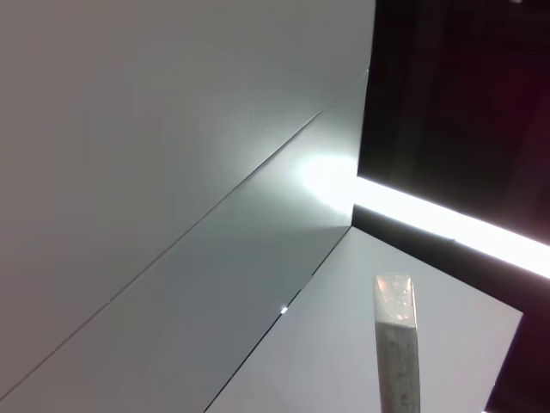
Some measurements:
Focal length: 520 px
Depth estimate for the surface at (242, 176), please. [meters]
Approximately 0.772m.

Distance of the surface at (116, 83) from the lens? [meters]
It's roughly 0.502m from the lens.

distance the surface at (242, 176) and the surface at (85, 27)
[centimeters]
They're about 35.8cm apart.

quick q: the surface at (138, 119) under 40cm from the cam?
no

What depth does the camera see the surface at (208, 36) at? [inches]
About 23.6in from the camera.

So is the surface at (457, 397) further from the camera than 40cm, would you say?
yes

